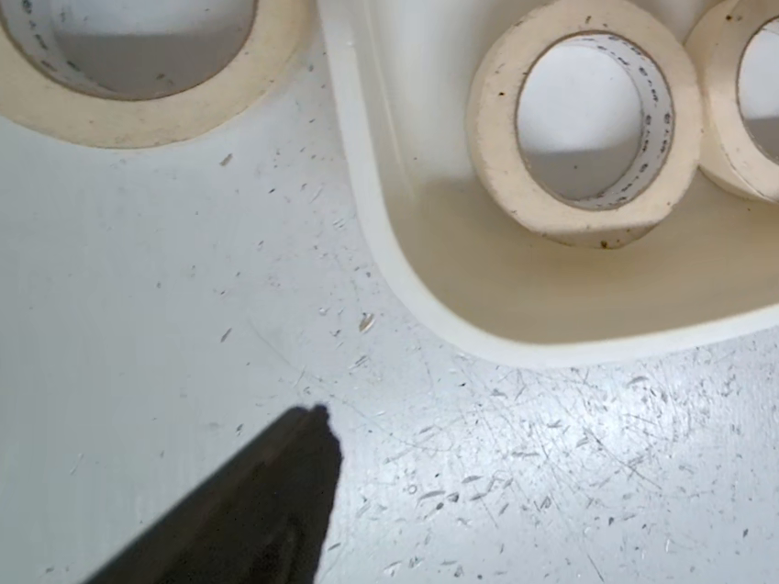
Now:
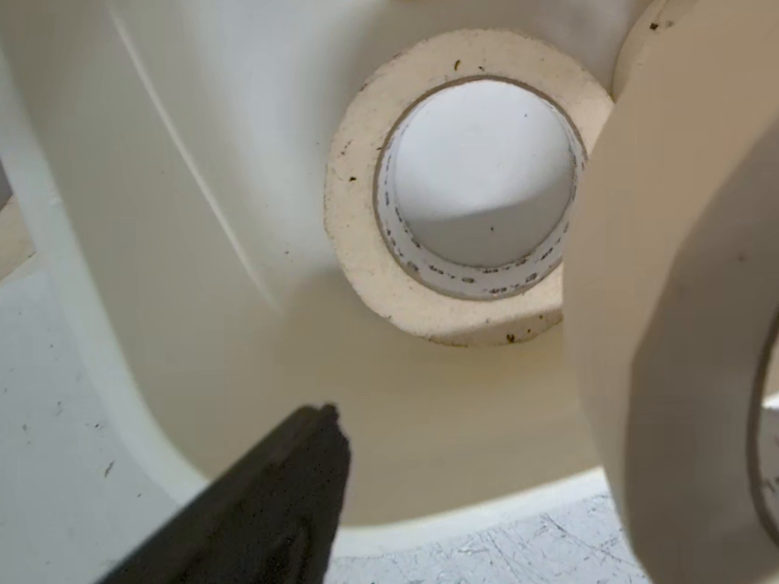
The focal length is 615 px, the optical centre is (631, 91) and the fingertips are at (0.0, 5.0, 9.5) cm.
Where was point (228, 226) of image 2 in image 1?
[390, 121]
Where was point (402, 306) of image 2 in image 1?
[526, 204]
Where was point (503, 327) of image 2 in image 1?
[600, 234]
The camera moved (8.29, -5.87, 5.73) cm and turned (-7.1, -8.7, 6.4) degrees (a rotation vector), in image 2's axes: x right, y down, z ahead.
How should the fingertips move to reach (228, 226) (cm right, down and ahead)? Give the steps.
Same point in image 1: (390, 121)
Lens distortion: small
With the camera's turn undone = (390, 121) rotated by (7.1, 8.7, -6.4) degrees = (493, 65)
Parallax in x = 493 − 228 = 265 px
Pixels from centre = 493 − 631 = -138 px
Depth = (focal length × move right − pixels from centre × move ahead) / parallax = (615 × 8.29 − (-138) × 5.73) / 265 = (5098.35 − (-790.74)) / 265 = 5889.09 / 265 = 22.2 cm
Right of the camera ≈ -14.6 cm
Down from the camera ≈ 4.6 cm
From the fingertips = (right, down, depth) − fingertips = (-14.6, 4.6, 22.2) − (0.0, 5.0, 9.5) = (-14.6, -0.4, 12.7) cm
Between the fingers? no
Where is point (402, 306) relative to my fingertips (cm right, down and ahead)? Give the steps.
Same point in image 1: (526, 204)
Lens distortion: small
With the camera's turn undone = (526, 204) rotated by (7.1, 8.7, -6.4) degrees = (630, 131)
Parallax in x = 630 − 402 = 228 px
Pixels from centre = 630 − 631 = -1 px
Depth = (focal length × move right − pixels from centre × move ahead) / parallax = (615 × 8.29 − (-1) × 5.73) / 228 = (5098.35 − (-5.73)) / 228 = 5104.08 / 228 = 22.4 cm
Right of the camera ≈ -8.4 cm
Down from the camera ≈ 7.3 cm
From the fingertips = (right, down, depth) − fingertips = (-8.4, 7.3, 22.4) − (0.0, 5.0, 9.5) = (-8.4, 2.3, 12.9) cm
Between the fingers? no
